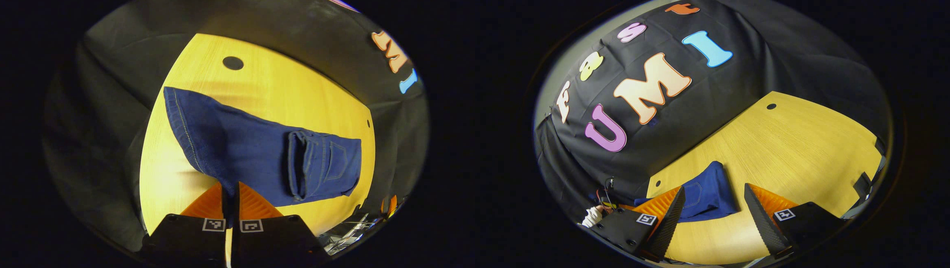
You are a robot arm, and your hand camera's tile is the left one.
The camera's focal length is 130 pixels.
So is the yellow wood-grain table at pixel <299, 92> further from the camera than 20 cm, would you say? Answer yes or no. Yes
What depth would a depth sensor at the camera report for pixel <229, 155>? The depth is 22.3 cm.
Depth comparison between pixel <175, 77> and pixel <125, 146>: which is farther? Pixel <125, 146> is further.
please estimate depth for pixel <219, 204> It's about 9.6 cm away.
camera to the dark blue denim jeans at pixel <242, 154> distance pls Estimated at 23.1 cm.
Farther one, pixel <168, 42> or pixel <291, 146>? I'd go with pixel <168, 42>.
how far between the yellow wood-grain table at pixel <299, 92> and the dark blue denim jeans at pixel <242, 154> Around 25.2 cm.
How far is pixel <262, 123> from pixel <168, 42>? Close to 39.8 cm.
